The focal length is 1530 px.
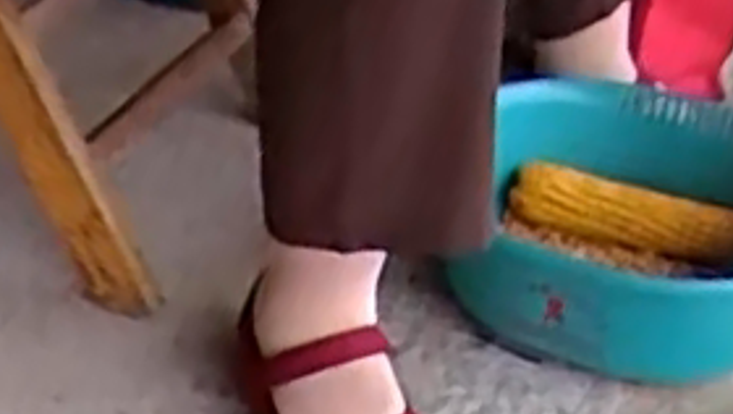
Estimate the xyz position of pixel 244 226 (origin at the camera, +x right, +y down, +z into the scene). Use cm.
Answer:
(-10.2, 1.7, 128.2)

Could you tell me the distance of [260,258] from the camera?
1.248 meters

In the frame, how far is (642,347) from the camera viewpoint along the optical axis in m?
1.084

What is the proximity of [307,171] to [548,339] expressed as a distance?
282 mm

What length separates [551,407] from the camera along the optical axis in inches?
43.07

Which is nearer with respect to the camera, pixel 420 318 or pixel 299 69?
pixel 299 69

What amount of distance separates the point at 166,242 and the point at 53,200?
0.691 ft

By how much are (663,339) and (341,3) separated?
0.362m

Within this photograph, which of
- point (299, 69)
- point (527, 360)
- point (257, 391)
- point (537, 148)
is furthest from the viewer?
point (537, 148)

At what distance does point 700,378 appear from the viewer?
1.116m

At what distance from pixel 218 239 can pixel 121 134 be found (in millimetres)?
181

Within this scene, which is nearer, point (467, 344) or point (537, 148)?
point (467, 344)

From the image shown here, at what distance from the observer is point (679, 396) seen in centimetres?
111.7

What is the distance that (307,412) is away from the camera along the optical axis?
3.288ft

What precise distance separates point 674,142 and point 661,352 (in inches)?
9.05

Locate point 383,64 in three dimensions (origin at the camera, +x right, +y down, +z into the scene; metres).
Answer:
(0.010, -0.084, 0.904)

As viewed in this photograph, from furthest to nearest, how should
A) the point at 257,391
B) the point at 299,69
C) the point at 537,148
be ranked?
the point at 537,148 → the point at 257,391 → the point at 299,69

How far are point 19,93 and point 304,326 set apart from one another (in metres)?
0.263

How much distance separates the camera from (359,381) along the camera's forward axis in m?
0.993

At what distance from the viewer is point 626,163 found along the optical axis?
4.168 feet

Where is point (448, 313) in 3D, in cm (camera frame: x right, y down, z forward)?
(6.3, 8.2, 117.2)

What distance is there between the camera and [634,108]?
1267 mm

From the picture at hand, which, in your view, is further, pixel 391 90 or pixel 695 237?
pixel 695 237
